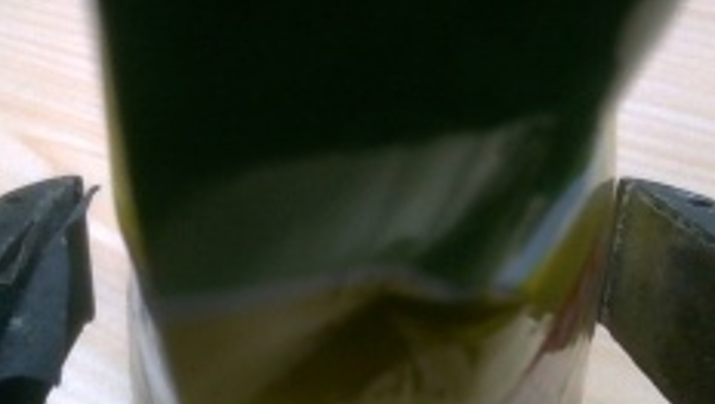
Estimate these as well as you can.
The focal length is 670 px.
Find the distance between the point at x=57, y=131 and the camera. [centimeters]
Somewhere near 21.4 cm.
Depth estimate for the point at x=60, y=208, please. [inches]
Approximately 3.2 in.
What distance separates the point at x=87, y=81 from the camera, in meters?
I'd estimate 0.240 m.
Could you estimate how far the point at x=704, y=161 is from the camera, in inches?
Somewhere near 9.5 in.
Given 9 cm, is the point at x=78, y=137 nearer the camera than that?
No
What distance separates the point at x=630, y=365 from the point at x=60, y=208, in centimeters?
roughly 13.4 cm
